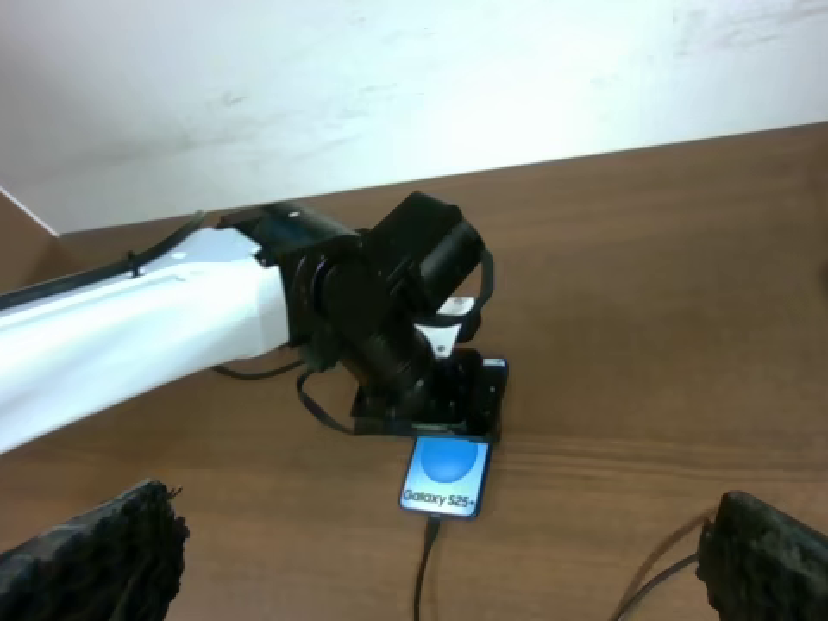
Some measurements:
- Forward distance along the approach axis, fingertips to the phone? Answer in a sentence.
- To be level with the phone, the gripper must still advance 31.9 cm.
